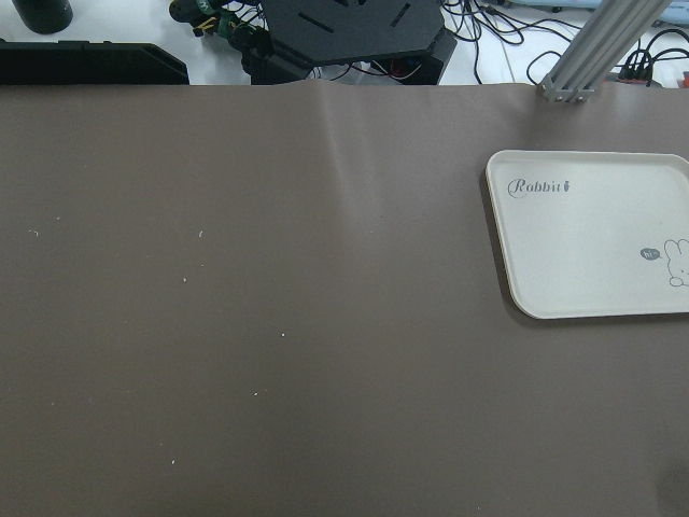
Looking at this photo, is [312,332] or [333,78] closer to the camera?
[312,332]

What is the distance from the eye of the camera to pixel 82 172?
55.1 cm

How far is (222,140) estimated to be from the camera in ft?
1.947

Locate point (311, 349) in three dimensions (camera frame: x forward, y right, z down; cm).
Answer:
(51.7, -3.4, 9.1)

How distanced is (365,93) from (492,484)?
48.2cm

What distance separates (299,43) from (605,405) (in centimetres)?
56.4

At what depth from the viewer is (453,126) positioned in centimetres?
65.4

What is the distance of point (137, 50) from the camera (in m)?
0.565

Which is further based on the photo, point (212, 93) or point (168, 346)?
point (212, 93)

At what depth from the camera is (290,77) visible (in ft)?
2.123

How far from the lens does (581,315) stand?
0.575m

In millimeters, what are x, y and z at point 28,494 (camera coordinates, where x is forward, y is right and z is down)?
(432, -275, 203)

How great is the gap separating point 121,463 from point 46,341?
13.8 centimetres

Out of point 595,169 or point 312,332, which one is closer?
point 312,332

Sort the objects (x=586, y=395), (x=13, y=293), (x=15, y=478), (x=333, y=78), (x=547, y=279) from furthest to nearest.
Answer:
(x=333, y=78), (x=547, y=279), (x=586, y=395), (x=13, y=293), (x=15, y=478)

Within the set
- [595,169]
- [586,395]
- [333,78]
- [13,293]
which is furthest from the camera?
[333,78]

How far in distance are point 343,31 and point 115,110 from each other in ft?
1.009

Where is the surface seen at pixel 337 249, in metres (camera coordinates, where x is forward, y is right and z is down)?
(0.564, -0.008, -0.014)

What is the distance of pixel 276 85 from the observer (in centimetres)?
63.4

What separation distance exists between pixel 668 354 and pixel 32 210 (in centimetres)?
72.4

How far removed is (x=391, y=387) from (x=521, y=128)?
1.286 feet

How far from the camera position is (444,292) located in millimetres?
564

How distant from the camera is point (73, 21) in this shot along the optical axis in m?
0.751
